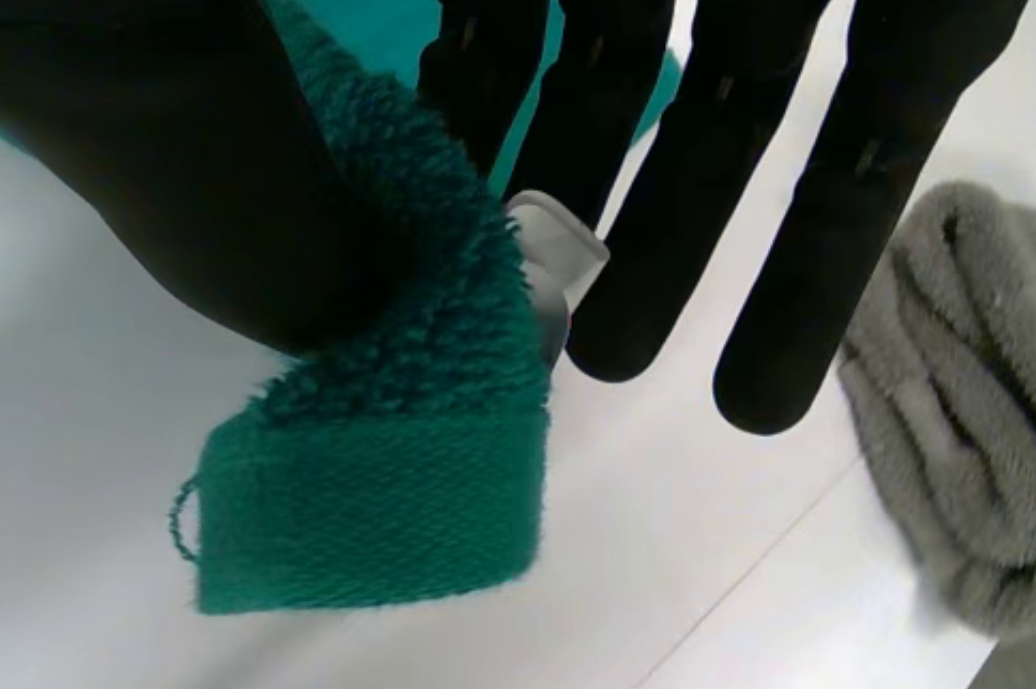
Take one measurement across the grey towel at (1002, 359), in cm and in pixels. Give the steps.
Real span ≈ 17.9 cm
Endpoints: (986, 189), (1030, 636)
Span in pixels = √((1030 − 986)² + (636 − 189)²) = 449 px
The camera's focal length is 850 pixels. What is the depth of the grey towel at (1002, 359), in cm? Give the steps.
Depth = focal length × real span ÷ span in pixels = 850 × 17.9 ÷ 449 = 33.9 cm
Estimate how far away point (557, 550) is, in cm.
29.3
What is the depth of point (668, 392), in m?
0.328
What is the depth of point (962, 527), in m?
0.344
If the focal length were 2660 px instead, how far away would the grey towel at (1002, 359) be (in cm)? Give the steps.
Depth = focal length × real span ÷ span in pixels = 2660 × 17.9 ÷ 449 = 106.0 cm
